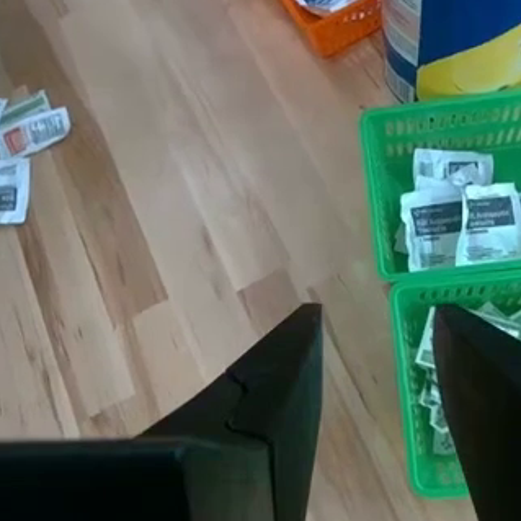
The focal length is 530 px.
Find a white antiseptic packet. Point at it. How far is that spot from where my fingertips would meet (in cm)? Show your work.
Where the fingertips would meet: at (386, 319), depth ≈ 10.9 cm
White antiseptic packet: at (431, 206), depth ≈ 34.8 cm
Forward = object depth - fingertip depth = 34.8 - 10.9 = 23.9 cm
Right of the fingertips ≈ 5.3 cm
Down from the fingertips ≈ -3.4 cm
Straight-line distance = √(forward² + right² + down²) = √(23.9² + 5.3² + (-3.4)²) = 24.7 cm
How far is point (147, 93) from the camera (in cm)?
42.4
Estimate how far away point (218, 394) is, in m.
0.067
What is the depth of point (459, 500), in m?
0.313
